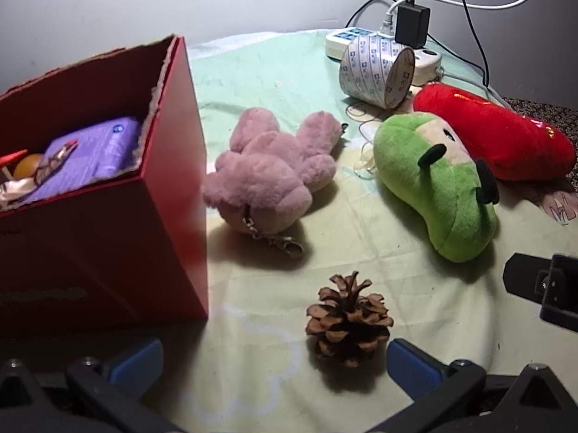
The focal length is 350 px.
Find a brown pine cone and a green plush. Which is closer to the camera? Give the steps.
Brown pine cone: at (349, 322), depth ≈ 19.3 cm
Green plush: at (437, 185), depth ≈ 22.0 cm
Depths: 19.3 < 22.0
Answer: brown pine cone
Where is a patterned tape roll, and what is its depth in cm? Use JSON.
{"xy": [379, 72], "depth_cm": 31.2}
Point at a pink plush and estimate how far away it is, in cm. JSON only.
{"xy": [274, 176], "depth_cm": 22.7}
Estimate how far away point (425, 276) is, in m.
0.236
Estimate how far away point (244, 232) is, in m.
0.249
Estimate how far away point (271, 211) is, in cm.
22.5
